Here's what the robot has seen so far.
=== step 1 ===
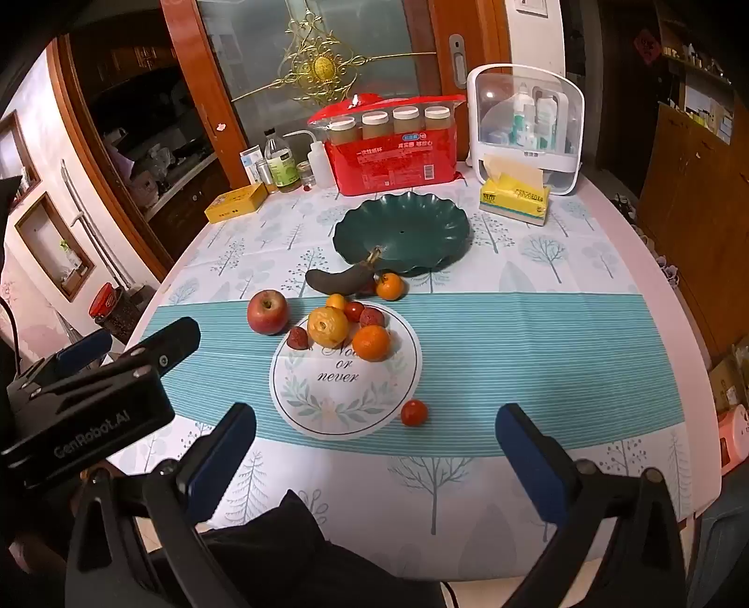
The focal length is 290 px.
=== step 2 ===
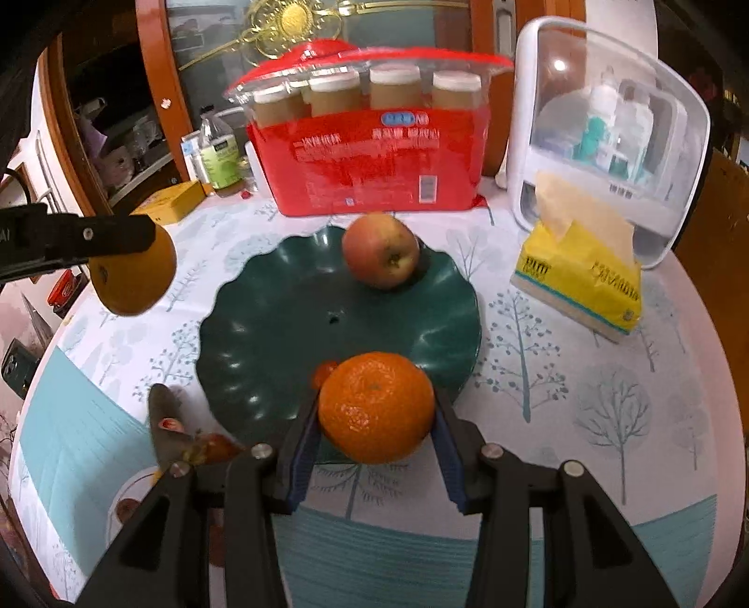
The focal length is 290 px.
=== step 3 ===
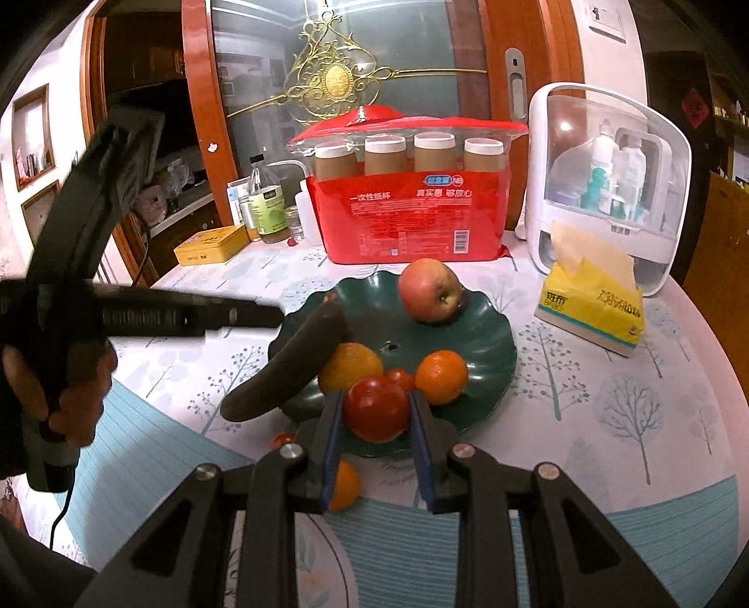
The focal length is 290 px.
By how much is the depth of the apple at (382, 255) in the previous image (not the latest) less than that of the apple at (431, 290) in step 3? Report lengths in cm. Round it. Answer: 5 centimetres
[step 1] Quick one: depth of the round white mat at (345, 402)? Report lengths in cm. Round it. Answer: 33 centimetres
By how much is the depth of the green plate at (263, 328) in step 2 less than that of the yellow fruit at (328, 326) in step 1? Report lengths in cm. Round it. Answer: 10 centimetres
